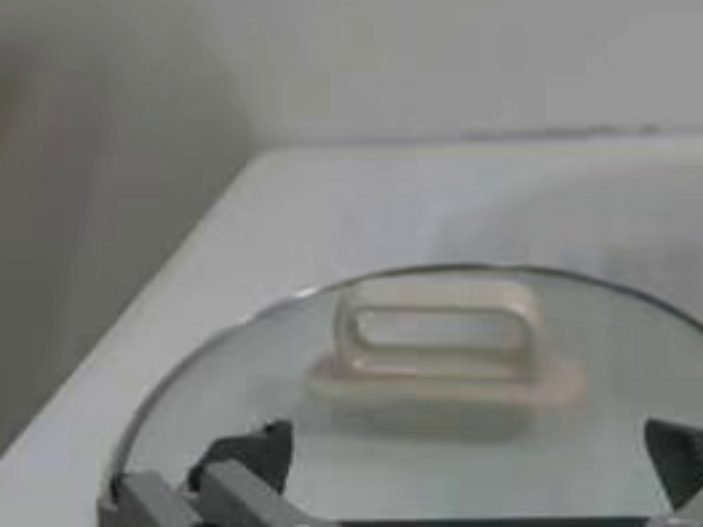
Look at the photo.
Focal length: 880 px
[INFO] camera range to the cover at (x=632, y=359): 16.2 inches
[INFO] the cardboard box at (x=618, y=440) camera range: cardboard box not visible
